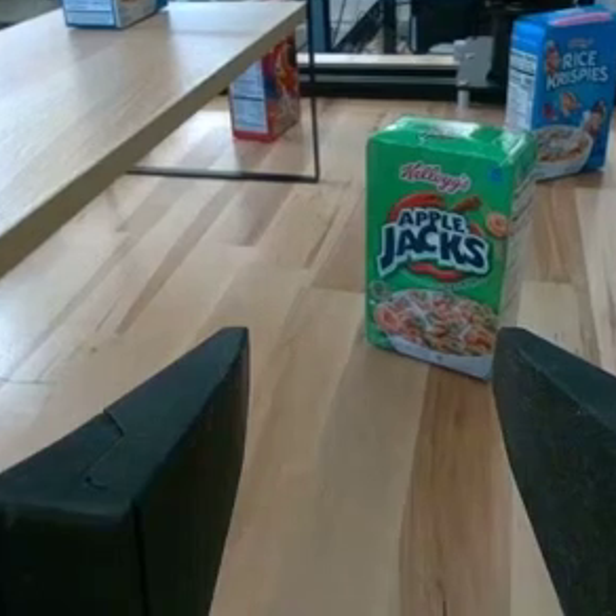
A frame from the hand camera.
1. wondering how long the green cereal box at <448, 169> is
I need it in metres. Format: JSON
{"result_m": 0.123}
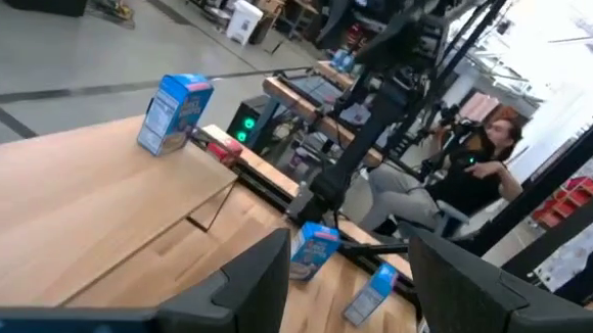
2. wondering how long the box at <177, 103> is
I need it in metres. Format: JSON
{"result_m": 0.132}
